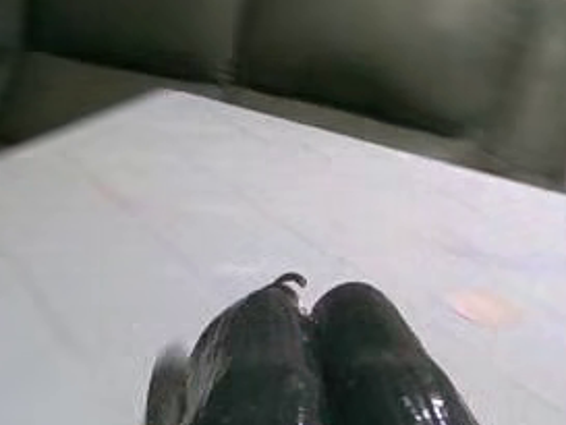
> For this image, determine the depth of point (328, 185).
Roughly 791 millimetres.
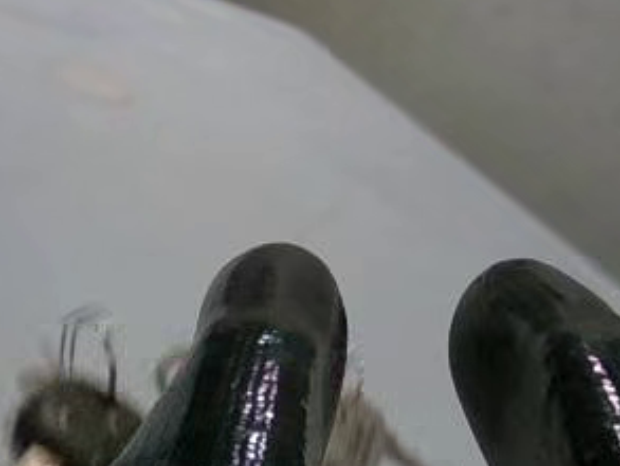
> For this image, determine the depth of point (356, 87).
Roughly 814 millimetres.
